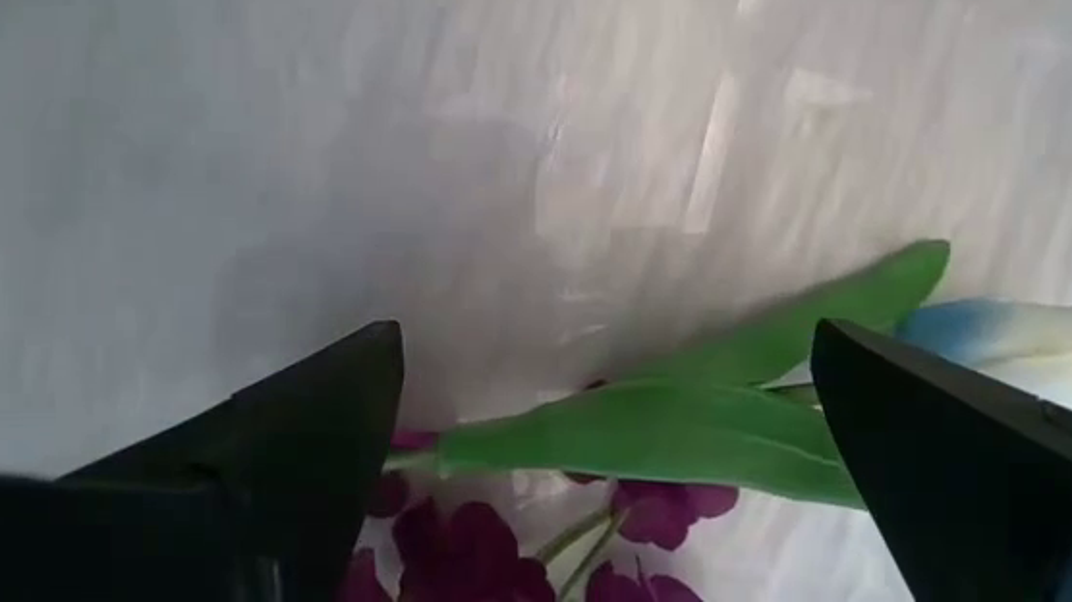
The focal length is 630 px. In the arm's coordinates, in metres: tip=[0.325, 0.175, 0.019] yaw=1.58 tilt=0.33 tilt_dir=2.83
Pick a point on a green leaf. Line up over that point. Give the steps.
Green leaf: at (702, 427)
Where the gripper would land: (583, 338)
Gap right in the image ≈ 0.018 m
Gap up in the image ≈ -0.012 m
Image right, in the arm's axes = (cos(yaw), sin(yaw)) = (cos(1.58), sin(1.58)) = (-0.009, 1.000)
Image up, in the arm's axes = (-sin(yaw), cos(yaw)) = (-1.000, -0.009)
Move = gap right × image right + gap up × image up = 0.018 × (-0.009, 1.000) + (-0.012) × (-1.000, -0.009) = (0.012, 0.018) m
New position = tip + move = (0.325, 0.175) + (0.012, 0.018) = (0.337, 0.193) m
Distance to move = √(0.012² + 0.018²) = 0.022 m
Already lined up (within 0.02 m)? 0.022 ≥ 0.02, so no
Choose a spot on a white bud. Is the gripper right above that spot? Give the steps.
White bud: at (1028, 342)
Where the gripper would land: (583, 338)
Gap right in the image ≈ 0.083 m
Gap up in the image ≈ 0.001 m
Image right, in the arm's axes = (cos(yaw), sin(yaw)) = (cos(1.58), sin(1.58)) = (-0.009, 1.000)
Image up, in the arm's axes = (-sin(yaw), cos(yaw)) = (-1.000, -0.009)
Move = gap right × image right + gap up × image up = 0.083 × (-0.009, 1.000) + 0.001 × (-1.000, -0.009) = (-0.002, 0.083) m
New position = tip + move = (0.325, 0.175) + (-0.002, 0.083) = (0.323, 0.258) m
Distance to move = √((-0.002)² + 0.083²) = 0.083 m
Lined up (within 0.02 m)? 0.083 ≥ 0.02, so no
